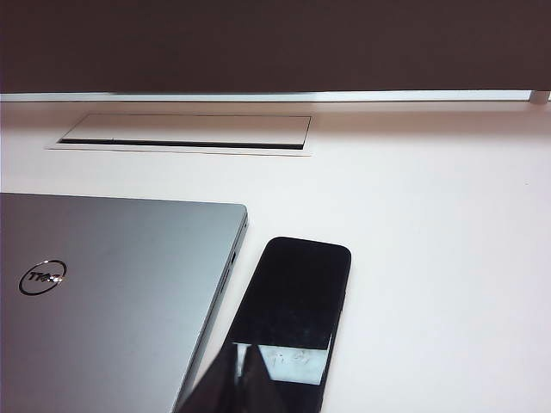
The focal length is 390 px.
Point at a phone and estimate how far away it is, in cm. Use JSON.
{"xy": [287, 314], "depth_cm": 31.4}
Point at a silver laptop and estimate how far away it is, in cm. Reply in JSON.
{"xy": [114, 281], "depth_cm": 34.3}
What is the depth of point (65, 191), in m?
0.492
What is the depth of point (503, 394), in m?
0.264
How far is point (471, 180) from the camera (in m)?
0.446
